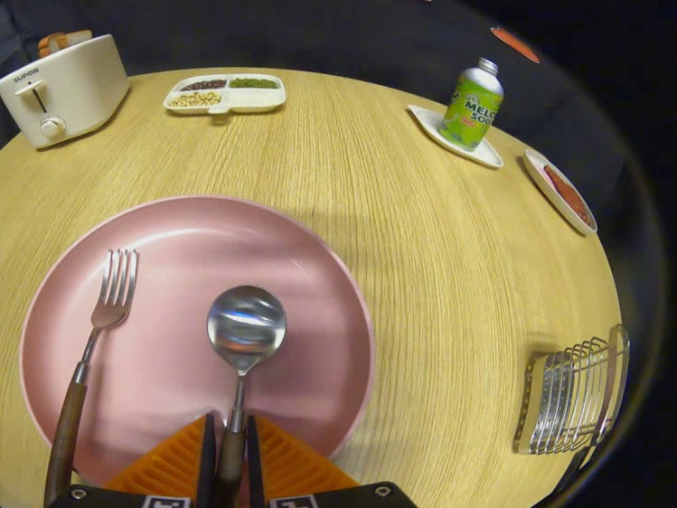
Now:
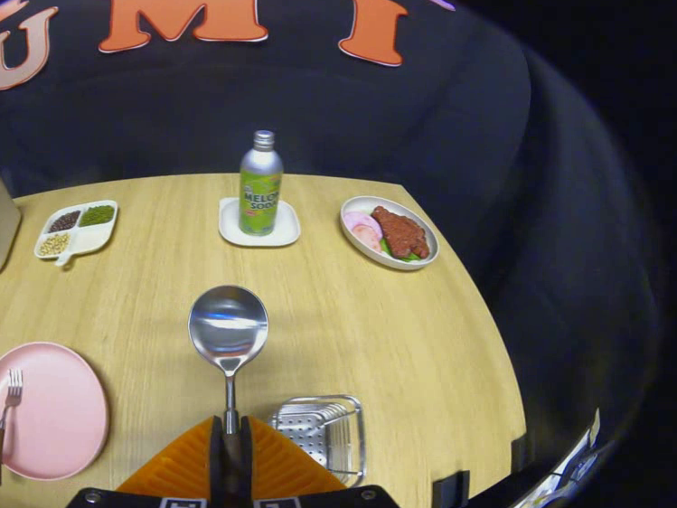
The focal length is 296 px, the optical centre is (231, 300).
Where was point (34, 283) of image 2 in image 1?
[163, 136]
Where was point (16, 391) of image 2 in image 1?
[121, 294]
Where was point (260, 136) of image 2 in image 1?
[486, 61]
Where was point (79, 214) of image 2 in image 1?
[226, 81]
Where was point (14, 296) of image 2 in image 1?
[126, 152]
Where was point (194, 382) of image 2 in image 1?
[459, 300]
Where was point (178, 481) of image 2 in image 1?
on the gripper
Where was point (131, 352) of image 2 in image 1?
[363, 239]
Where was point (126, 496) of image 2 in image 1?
on the gripper
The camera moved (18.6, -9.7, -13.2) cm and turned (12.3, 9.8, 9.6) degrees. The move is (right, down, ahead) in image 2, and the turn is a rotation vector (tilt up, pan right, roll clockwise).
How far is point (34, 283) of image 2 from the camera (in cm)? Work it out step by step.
Same point in image 1: (163, 136)
Lens distortion: too large to triangulate
Depth: about 43.8 cm
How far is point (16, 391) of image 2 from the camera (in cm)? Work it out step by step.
Same point in image 1: (121, 294)
Lens distortion: too large to triangulate
Depth: about 30.3 cm
